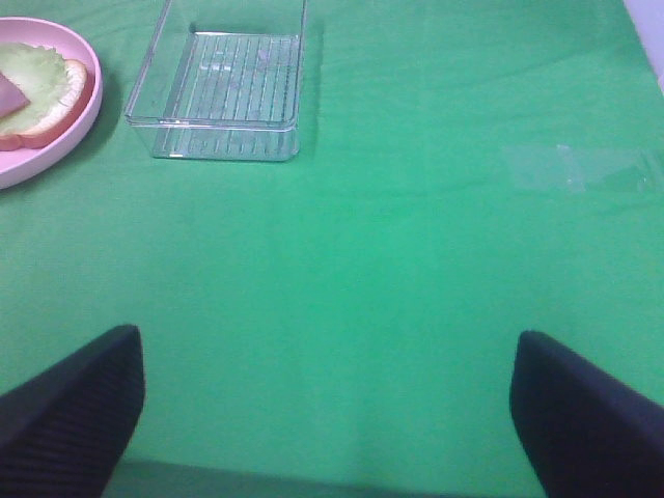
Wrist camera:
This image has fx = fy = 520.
Say the depth of the surface at (581, 352). (Unit: cm) Answer in JSON.
=> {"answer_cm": 33.7}
whats closer to the camera the surface at (362, 376) or the surface at (187, 221)
Answer in JSON.
=> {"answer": "surface at (362, 376)"}
What distance is the surface at (289, 314) from the camera at, in cm? Answer in JSON.
=> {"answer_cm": 35.2}
